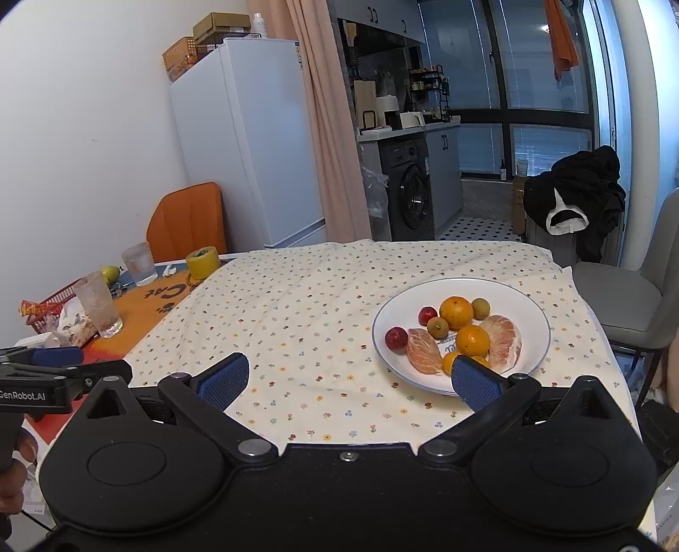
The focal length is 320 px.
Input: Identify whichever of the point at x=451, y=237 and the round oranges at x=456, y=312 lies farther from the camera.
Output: point at x=451, y=237
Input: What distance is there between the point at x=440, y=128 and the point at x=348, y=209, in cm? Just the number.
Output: 137.0
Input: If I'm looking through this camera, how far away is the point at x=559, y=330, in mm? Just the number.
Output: 341
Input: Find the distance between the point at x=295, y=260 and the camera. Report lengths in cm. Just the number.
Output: 67.6
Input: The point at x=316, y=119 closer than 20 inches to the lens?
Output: no
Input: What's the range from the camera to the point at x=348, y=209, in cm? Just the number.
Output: 146.5
